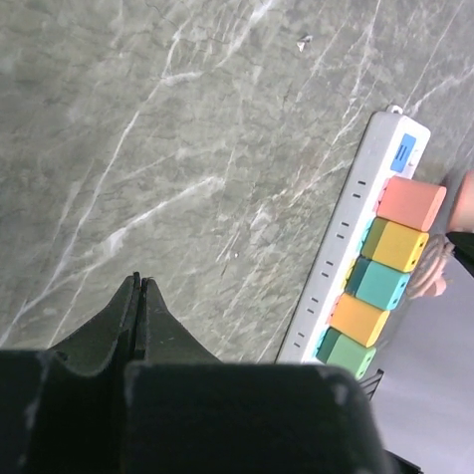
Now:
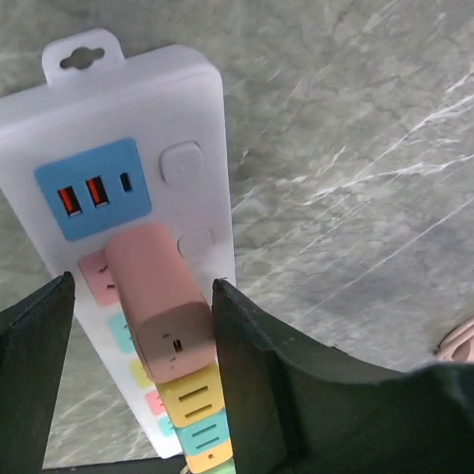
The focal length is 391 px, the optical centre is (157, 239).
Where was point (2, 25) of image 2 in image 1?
[139, 154]
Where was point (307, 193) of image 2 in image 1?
[289, 199]
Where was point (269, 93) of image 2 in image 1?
[260, 148]
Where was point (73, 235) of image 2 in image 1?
moved
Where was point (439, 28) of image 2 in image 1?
[329, 89]
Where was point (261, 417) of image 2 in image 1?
on the gripper
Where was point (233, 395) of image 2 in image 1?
on the gripper
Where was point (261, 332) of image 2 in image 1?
on the gripper
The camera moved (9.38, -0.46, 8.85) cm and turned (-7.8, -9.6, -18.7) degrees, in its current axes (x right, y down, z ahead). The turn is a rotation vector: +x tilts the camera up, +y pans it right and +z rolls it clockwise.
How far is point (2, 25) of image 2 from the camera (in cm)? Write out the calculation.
In image 1: (139, 154)
Lens distortion: small
Without the rotation = (139, 154) rotated by (7.8, 9.6, 18.7) degrees = (243, 105)
Shift in x = 243 − 2 = 241 px
Pixels from centre = 243 − 157 = 86 px
Depth = (focal length × move right − pixels from centre × move ahead) / shift = (391 × 9.38 − 86 × 8.85) / 241 = (3667.58 − 761.1) / 241 = 2906.48 / 241 = 12.1 cm
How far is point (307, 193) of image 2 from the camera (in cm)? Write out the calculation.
In image 1: (289, 199)
Lens distortion: small
Without the rotation = (289, 199) rotated by (7.8, 9.6, 18.7) degrees = (385, 200)
Shift in x = 385 − 307 = 78 px
Pixels from centre = 385 − 157 = 228 px
Depth = (focal length × move right − pixels from centre × move ahead) / shift = (391 × 9.38 − 228 × 8.85) / 78 = (3667.58 − 2017.8) / 78 = 1649.78 / 78 = 21.2 cm
